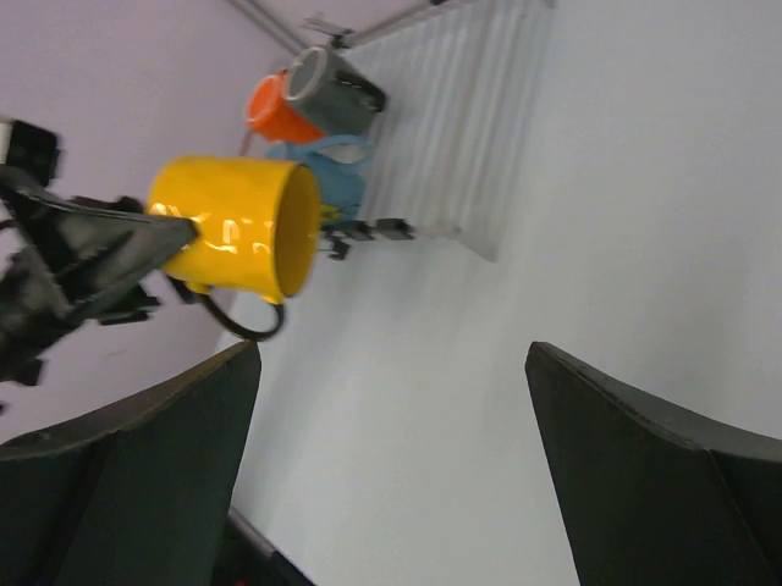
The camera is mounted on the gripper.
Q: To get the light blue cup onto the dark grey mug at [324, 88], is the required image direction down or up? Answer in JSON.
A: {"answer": "up"}
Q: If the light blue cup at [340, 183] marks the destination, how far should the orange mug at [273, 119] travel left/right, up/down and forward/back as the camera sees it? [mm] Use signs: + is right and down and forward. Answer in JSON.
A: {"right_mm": 92, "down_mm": 97, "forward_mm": -64}
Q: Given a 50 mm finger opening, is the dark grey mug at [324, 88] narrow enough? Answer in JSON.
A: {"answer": false}
